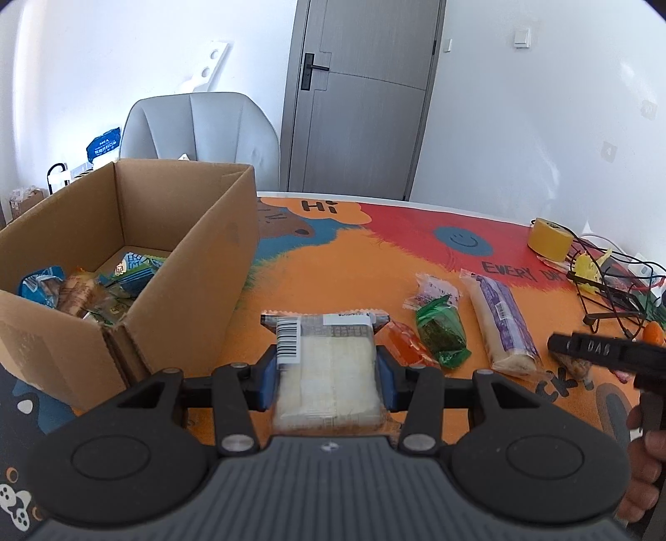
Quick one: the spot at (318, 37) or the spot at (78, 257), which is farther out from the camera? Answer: The spot at (318, 37).
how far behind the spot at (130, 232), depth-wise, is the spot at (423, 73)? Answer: About 48.9 in.
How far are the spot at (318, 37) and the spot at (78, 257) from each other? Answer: About 69.0 in.
